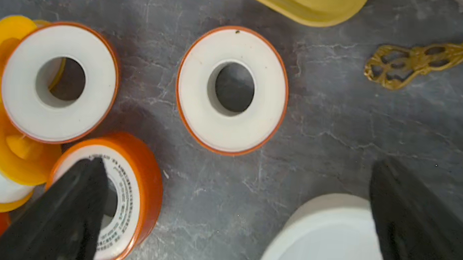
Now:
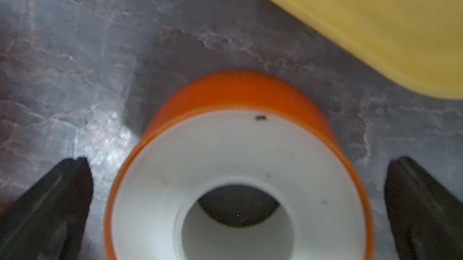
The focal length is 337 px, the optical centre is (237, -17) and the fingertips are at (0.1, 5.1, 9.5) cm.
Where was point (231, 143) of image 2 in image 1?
[226, 44]
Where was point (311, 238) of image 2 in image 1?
[261, 85]
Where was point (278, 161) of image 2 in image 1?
[245, 50]
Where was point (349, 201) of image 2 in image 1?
[276, 67]
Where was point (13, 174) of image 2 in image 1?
[132, 93]
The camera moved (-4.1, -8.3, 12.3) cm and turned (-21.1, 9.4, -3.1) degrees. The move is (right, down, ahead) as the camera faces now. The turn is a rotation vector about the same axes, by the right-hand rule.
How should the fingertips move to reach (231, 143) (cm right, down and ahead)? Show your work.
In image 1: (226, 44)
Lens distortion: small
Corrected for the turn = (226, 44) rotated by (21.1, -9.4, 3.1) degrees = (169, -84)
Parallax in y = -84 - 143 = -227 px
Pixels from centre = -84 - (-17) = -67 px
Depth = (focal length × move down - pixels from centre × move ahead) / parallax = (337 × (-8.3) - (-67) × 12.3) / (-227) = (-2797.1 - (-824.1)) / (-227) = -1973 / (-227) = 8.7 cm
Right of the camera ≈ -0.1 cm
Down from the camera ≈ 3.9 cm
Offset = (right, down, depth) - fingertips = (-0.1, 3.9, 8.7) - (0.1, 5.1, 9.5) = (-0.2, -1.2, -0.8) cm
Between the fingers? maybe
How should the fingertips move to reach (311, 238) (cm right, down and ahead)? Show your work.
In image 1: (261, 85)
Lens distortion: small
Corrected for the turn = (261, 85) rotated by (21.1, -9.4, 3.1) degrees = (203, -43)
Parallax in y = -43 - 238 = -281 px
Pixels from centre = -43 - (-17) = -26 px
Depth = (focal length × move down - pixels from centre × move ahead) / parallax = (337 × (-8.3) - (-26) × 12.3) / (-281) = (-2797.1 - (-319.8)) / (-281) = -2477.3 / (-281) = 8.8 cm
Right of the camera ≈ 2.0 cm
Down from the camera ≈ 6.2 cm
Offset = (right, down, depth) - fingertips = (2.0, 6.2, 8.8) - (0.1, 5.1, 9.5) = (1.9, 1.1, -0.7) cm
Between the fingers? yes
